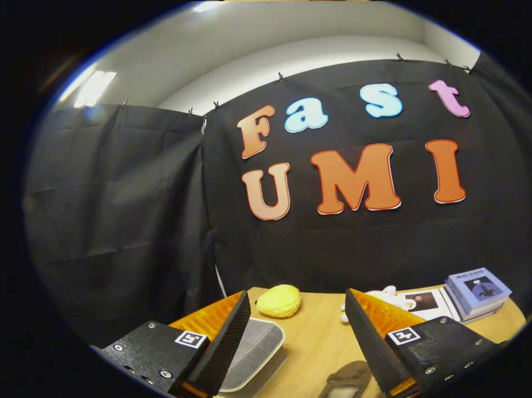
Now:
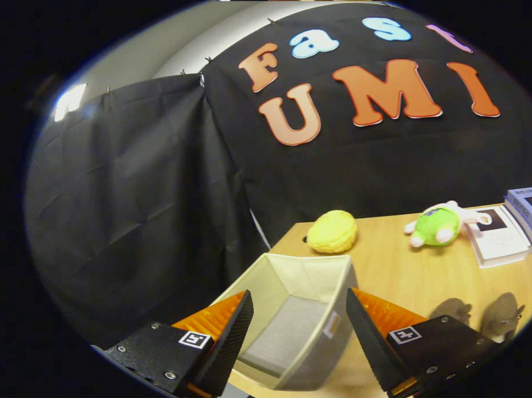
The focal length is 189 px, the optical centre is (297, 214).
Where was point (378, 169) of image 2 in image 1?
[331, 251]
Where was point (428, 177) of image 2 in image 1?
[376, 261]
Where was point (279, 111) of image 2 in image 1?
[258, 184]
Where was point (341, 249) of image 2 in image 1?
[283, 316]
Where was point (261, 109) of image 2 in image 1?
[244, 177]
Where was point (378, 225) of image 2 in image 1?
[322, 300]
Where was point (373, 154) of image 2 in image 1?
[329, 238]
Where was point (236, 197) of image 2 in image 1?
[204, 252]
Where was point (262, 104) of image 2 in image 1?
[246, 172]
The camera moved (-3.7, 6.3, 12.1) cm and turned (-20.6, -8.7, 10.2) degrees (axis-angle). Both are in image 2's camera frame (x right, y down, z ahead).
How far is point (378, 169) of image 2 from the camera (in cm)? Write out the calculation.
Match in image 1: (331, 251)
Lens distortion: too large to triangulate
Estimated depth: about 69.4 cm
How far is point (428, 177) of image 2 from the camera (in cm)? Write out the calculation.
Match in image 1: (376, 261)
Lens distortion: too large to triangulate
Estimated depth: about 59.3 cm
